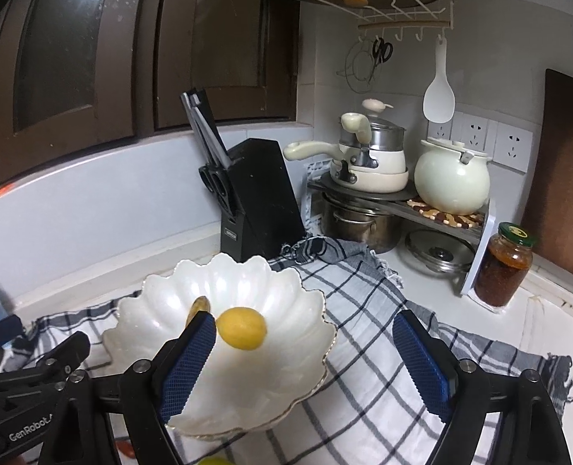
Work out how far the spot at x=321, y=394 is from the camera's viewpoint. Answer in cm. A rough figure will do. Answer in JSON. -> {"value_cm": 25}
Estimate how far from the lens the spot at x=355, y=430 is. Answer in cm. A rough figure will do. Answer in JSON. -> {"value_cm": 21}
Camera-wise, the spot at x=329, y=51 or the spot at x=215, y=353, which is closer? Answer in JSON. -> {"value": "spot at x=215, y=353"}
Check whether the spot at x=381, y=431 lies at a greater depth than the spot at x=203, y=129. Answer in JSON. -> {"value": false}
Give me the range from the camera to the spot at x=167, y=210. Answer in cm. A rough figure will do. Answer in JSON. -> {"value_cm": 45}
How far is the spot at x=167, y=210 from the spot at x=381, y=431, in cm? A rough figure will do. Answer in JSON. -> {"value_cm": 49}
